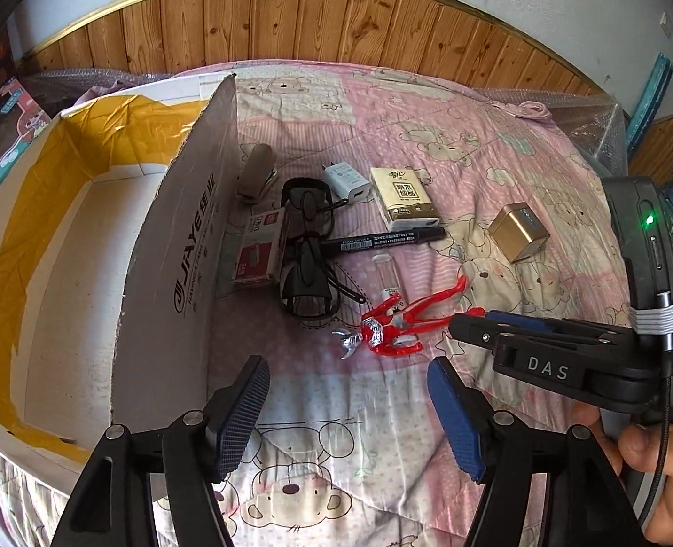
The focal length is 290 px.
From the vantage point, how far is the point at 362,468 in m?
0.170

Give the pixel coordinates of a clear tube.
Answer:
[388,272]

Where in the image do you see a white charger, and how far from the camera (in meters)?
(346,180), 0.287 meters

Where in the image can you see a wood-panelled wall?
[348, 23]

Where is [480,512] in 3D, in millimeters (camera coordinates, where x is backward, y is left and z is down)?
(-40, -31, 52)

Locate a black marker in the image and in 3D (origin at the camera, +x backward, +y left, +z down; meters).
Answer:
(386, 239), at (-0.265, -0.046, -0.032)

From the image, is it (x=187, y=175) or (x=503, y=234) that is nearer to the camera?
(x=187, y=175)

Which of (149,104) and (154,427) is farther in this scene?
(149,104)

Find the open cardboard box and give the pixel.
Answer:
(66, 248)

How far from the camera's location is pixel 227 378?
193 millimetres

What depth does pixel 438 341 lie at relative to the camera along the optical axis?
229 mm

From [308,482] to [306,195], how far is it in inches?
9.41

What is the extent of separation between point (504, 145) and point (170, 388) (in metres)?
0.604

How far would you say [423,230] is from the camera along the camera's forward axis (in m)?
0.276

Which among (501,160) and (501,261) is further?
(501,160)

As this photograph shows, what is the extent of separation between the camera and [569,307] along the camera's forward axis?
26.8 centimetres

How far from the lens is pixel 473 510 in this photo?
152 millimetres

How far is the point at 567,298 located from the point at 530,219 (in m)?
0.116

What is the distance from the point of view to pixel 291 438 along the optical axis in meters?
0.176

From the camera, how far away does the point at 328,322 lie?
8.91 inches

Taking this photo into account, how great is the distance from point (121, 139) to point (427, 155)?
39.6 centimetres

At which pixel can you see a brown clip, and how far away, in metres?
(254, 173), 0.266 metres

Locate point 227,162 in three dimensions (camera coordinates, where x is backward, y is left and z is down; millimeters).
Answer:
(-230, 97, -98)
